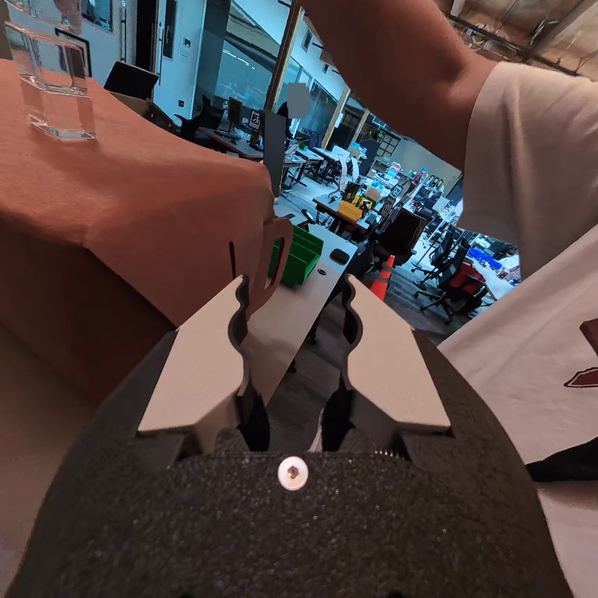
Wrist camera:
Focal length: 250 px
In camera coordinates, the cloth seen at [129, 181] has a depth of 8.6 in.
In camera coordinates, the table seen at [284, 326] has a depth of 23.5 in.
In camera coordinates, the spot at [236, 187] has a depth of 11.0 in.
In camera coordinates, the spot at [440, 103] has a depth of 10.5 in.
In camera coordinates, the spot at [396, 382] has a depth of 2.9 in.
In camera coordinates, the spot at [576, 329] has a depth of 8.1 in.
